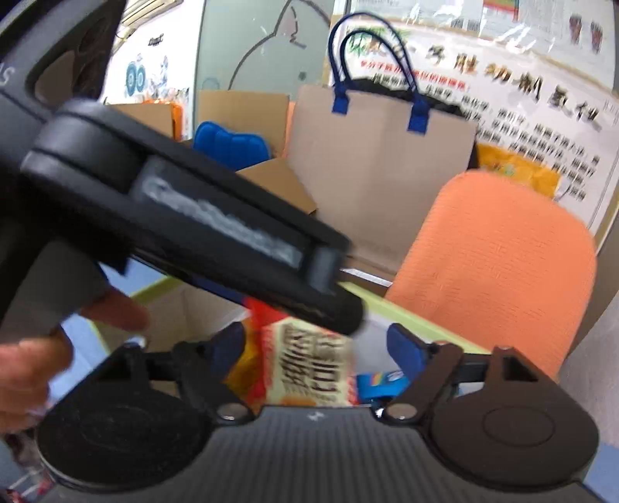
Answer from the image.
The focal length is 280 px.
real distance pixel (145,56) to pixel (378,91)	1.923 meters
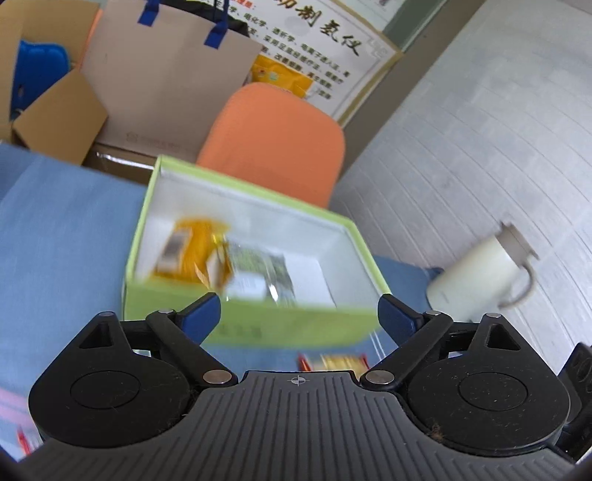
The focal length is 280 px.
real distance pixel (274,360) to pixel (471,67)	1.020 meters
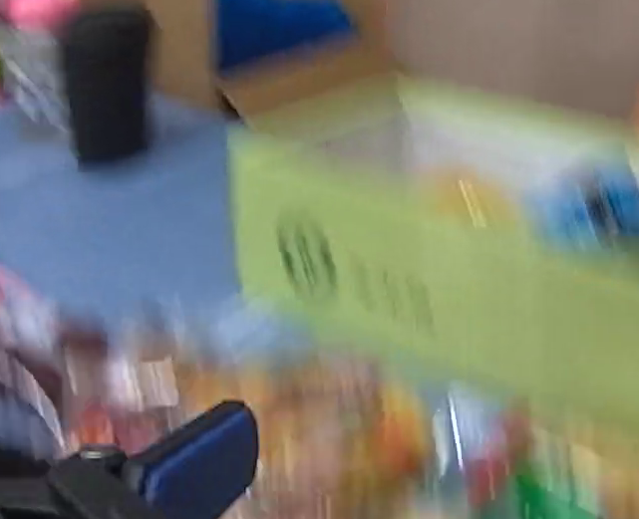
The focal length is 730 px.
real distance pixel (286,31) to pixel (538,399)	0.777 meters
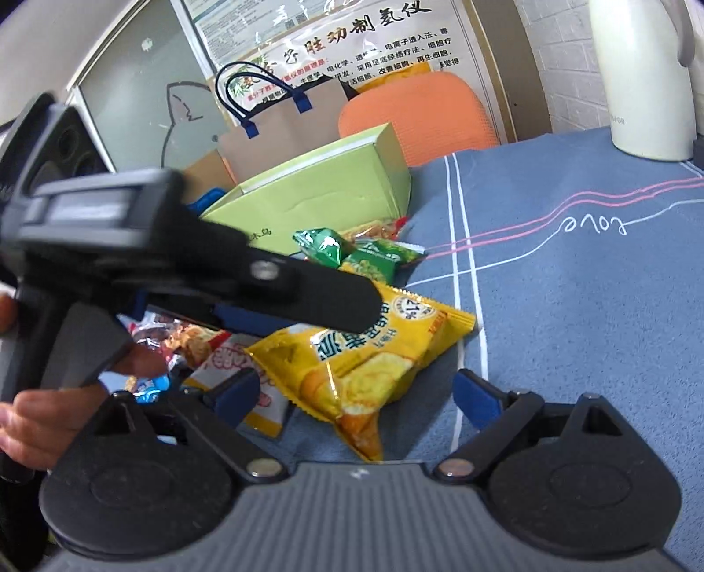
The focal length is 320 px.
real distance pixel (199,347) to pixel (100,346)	0.107 meters
